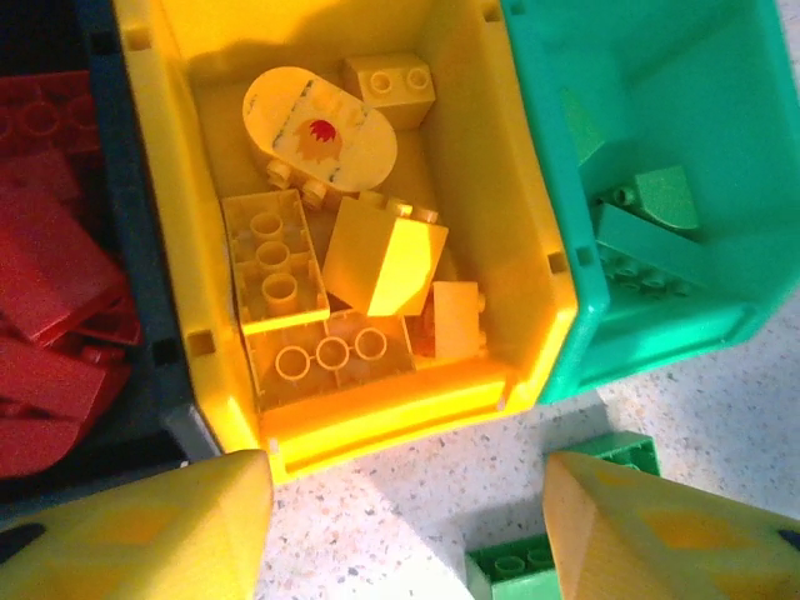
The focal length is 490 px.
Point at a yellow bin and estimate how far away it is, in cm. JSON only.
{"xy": [465, 165], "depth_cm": 19.6}
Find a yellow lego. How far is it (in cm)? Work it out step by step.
Position in the image: (393, 81)
Endpoints: (354, 95), (434, 89)
Span in pixels = sqrt((434 - 354)^2 + (95 - 89)^2) = 80 px
True span ≈ 3.4 cm
Depth = focal length * true span / span in pixels = 490 * 3.4 / 80 = 20.8 cm
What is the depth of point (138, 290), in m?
0.133
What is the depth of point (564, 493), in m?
0.082
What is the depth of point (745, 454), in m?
0.267
